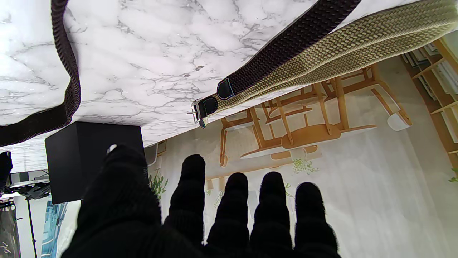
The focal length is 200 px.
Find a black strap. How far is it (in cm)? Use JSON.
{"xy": [323, 17], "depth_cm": 19.5}
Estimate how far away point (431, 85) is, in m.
0.535
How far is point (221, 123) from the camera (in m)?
0.788
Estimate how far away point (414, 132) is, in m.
0.528
